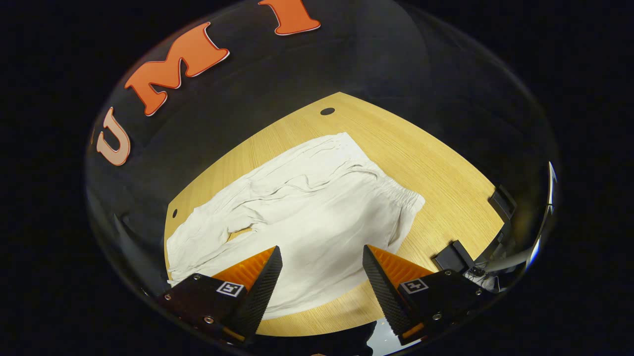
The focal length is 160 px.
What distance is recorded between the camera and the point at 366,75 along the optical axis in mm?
524

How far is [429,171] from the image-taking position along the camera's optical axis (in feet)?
0.902

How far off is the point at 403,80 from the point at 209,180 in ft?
3.127

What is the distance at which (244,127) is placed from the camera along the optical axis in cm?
53.8

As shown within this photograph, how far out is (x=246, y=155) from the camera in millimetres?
514

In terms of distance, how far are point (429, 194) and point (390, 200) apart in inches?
3.36

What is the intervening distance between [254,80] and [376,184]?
1.703ft

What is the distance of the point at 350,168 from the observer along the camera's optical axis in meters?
0.325

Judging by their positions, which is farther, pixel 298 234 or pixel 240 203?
pixel 240 203

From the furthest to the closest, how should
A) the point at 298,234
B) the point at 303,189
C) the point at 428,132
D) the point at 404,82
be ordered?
the point at 428,132, the point at 404,82, the point at 303,189, the point at 298,234

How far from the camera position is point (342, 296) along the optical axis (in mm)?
186

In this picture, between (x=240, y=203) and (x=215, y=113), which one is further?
(x=215, y=113)

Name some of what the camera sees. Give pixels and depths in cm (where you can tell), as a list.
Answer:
- dark clamp-like fixture (453,257)
- gathered waist (401,198): 24.9 cm

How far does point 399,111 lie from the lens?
0.639 meters

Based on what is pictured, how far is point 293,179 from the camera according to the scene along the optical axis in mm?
367

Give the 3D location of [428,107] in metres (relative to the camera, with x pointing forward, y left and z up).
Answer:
(0.555, -0.543, 0.417)

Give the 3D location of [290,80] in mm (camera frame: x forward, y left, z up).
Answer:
(462, 102, 420)

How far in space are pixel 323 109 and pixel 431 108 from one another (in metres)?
0.551
